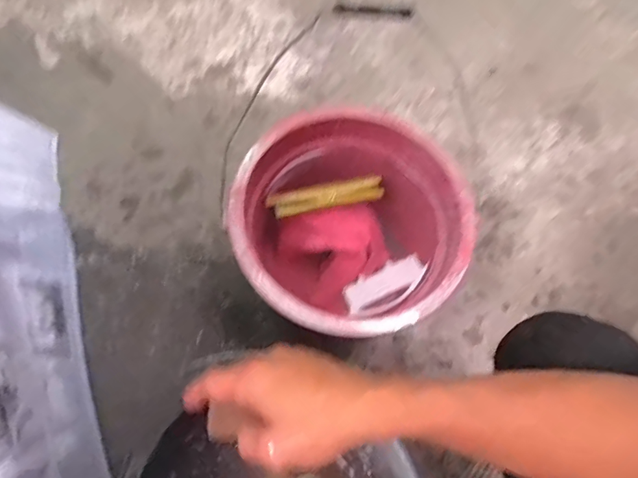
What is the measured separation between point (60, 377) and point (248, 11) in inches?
28.49

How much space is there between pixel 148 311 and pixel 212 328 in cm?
9.7

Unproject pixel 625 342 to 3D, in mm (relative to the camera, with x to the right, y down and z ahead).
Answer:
(249, 84, 375)

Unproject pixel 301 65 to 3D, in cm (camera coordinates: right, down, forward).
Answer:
(-3.3, -31.9, 84.4)

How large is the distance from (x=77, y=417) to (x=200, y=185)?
0.37 metres

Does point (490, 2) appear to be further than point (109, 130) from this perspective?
Yes

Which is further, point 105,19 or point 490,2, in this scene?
point 490,2

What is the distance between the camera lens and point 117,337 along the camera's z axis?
0.67 m

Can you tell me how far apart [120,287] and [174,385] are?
0.542ft

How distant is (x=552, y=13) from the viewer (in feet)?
3.53

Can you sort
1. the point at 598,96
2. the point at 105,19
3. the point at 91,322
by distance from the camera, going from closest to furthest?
the point at 91,322
the point at 105,19
the point at 598,96

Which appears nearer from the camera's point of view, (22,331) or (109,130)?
(22,331)

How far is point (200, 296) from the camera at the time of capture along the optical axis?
710 mm

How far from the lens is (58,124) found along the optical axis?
77.7 cm

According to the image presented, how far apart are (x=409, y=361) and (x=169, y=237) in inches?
16.33

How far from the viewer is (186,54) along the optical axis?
2.772ft

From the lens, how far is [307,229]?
2.028 feet

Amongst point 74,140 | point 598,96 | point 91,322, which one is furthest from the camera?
point 598,96

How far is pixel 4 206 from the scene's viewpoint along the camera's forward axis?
619 millimetres

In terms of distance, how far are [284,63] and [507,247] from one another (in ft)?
1.66

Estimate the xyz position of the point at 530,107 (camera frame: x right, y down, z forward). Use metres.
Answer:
(0.409, -0.255, 0.894)

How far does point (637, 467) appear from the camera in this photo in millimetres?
272

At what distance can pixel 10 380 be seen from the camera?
471 mm
